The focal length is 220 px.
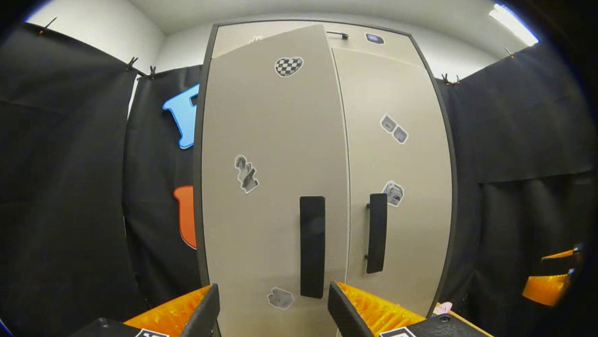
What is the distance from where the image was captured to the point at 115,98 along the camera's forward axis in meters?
0.619

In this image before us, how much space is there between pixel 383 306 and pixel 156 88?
0.978 m

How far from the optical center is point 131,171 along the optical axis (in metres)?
0.625

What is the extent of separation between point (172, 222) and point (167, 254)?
0.141 m

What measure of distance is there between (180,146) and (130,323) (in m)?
0.714

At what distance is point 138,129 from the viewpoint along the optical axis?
0.651 m

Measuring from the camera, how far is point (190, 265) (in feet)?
1.982

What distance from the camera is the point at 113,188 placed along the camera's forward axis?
0.583 m

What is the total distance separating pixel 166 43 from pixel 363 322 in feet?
5.488

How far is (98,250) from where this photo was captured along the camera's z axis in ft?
1.531

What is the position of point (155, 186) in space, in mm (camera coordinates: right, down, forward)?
(-492, 59, 631)

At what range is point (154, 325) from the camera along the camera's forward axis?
0.060 meters

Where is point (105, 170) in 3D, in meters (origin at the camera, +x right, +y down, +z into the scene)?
(-0.694, -0.019, 0.560)

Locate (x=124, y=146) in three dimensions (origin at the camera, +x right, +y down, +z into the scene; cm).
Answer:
(-67.0, -12.5, 64.4)

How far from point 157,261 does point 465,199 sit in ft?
3.787

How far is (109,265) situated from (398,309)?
0.893 m

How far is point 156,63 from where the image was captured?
0.971m

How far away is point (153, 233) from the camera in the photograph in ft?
1.976
